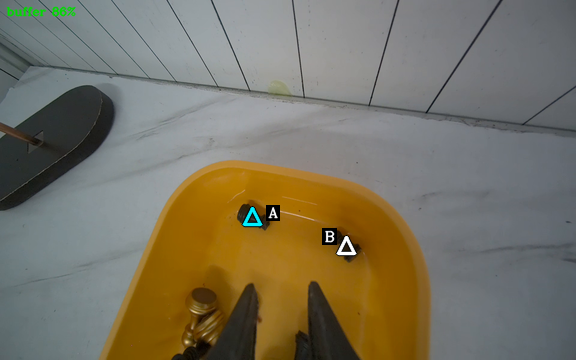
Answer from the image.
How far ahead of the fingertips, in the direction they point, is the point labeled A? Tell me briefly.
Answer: 0.085 m ahead.
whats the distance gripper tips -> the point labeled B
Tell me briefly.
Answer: Around 0.086 m, I'd say.
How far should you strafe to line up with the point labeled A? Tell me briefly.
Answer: For the point labeled A: 0.026 m left.
